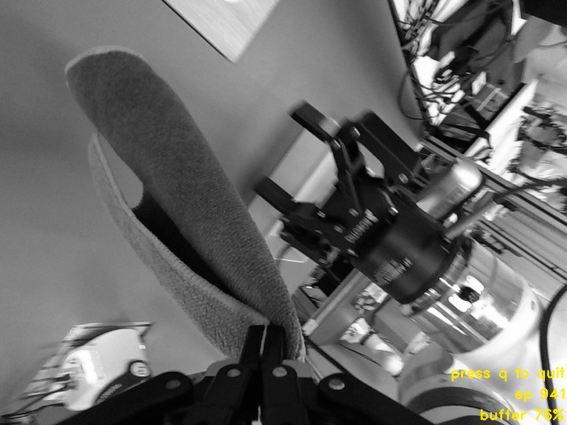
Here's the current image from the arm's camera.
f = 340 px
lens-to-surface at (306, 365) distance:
13 cm
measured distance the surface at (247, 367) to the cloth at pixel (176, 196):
9 cm
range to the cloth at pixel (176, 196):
17 cm
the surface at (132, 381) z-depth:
69 cm
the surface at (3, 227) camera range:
48 cm
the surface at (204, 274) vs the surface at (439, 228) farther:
the surface at (439, 228)
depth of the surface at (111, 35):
42 cm
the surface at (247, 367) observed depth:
12 cm
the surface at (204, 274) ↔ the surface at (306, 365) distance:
7 cm
